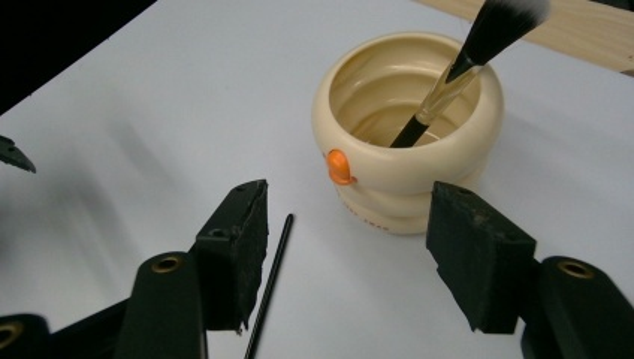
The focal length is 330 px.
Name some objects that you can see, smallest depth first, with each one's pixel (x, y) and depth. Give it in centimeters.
makeup brush: [498, 24]; 13.5 cm
cream ceramic cup: [368, 96]; 22.5 cm
thin black stick: [286, 231]; 25.1 cm

